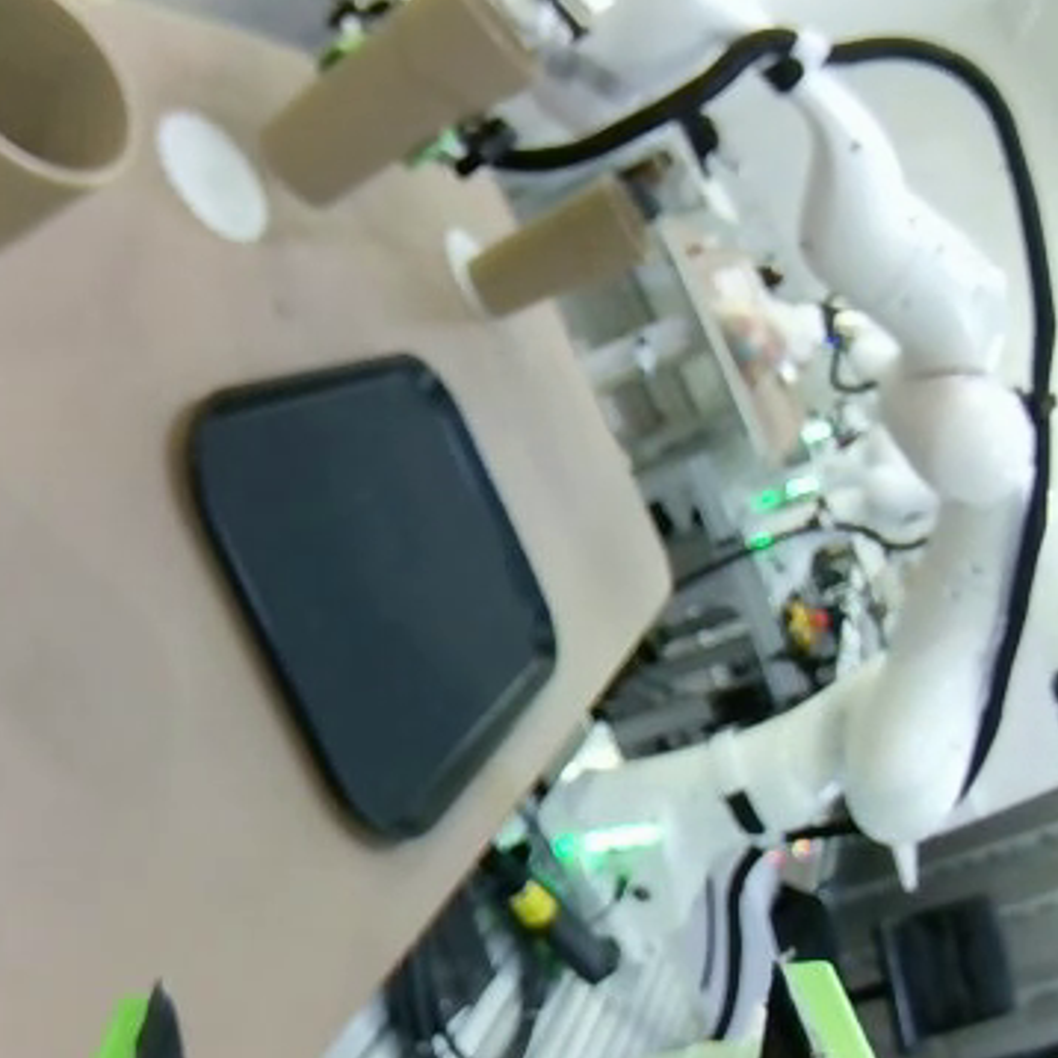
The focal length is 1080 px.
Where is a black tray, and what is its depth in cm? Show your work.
Pixel: (367, 548)
Edges: (287, 378), (475, 770)
Apparent span = sqrt((475 - 287)^2 + (770 - 378)^2) = 435 px
Physical span: about 26.7 cm
Distance = focal length * physical span / apparent span = 1080 * 26.7 / 435 = 66.3 cm
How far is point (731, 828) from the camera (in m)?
1.041
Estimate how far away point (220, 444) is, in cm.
56.1
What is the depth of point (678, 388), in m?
2.478
